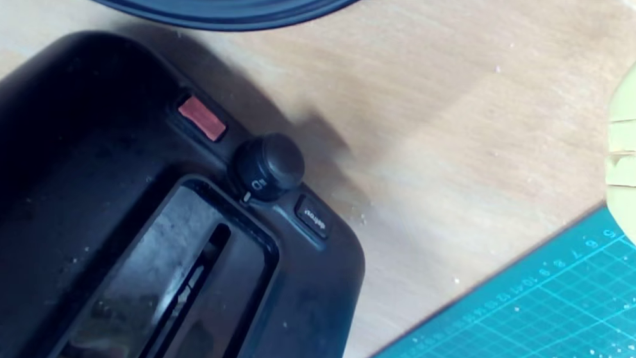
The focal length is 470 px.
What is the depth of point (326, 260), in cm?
29.7
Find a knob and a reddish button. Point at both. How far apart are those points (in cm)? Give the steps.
Knob: pixel (267, 167), depth ~ 26.5 cm
Reddish button: pixel (202, 117), depth ~ 26.7 cm
Offset across the image ~ 4.6 cm
Depth offset = 26.7 - 26.5 = 0.2 cm
Distance = sqrt(offset across the image**2 + depth offset**2) = sqrt(4.6**2 + 0.2**2) = 4.6 cm
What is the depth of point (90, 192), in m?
0.21
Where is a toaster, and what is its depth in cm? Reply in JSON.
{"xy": [42, 112], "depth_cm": 21.5}
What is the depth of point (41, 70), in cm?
23.0
